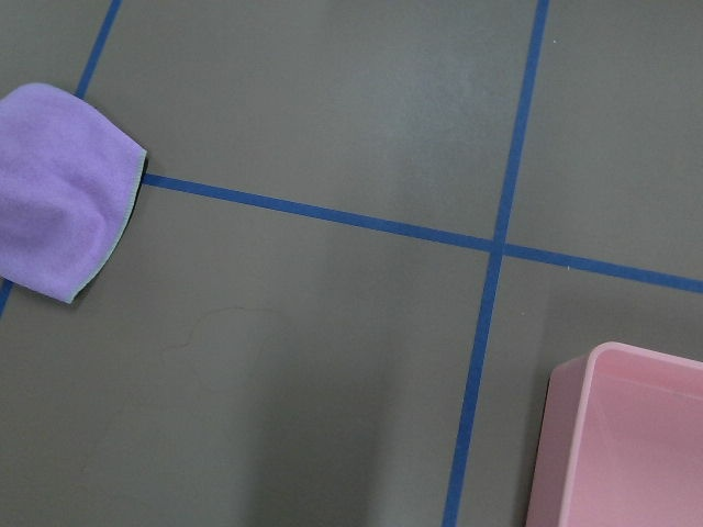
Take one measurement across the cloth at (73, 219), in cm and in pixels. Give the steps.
Actual size ≈ 18.0 cm
Endpoints: (73, 96), (73, 299)
Apparent size = 299 - 96 = 203 px
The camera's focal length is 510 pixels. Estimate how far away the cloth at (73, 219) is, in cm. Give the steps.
Distance = focal length × actual size / apparent size = 510 × 18.0 / 203 = 45.2 cm
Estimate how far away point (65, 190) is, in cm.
42.8
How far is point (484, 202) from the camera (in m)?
0.42
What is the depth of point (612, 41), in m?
0.45
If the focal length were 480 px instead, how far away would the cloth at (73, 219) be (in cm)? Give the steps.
Distance = focal length × actual size / apparent size = 480 × 18.0 / 203 = 42.6 cm
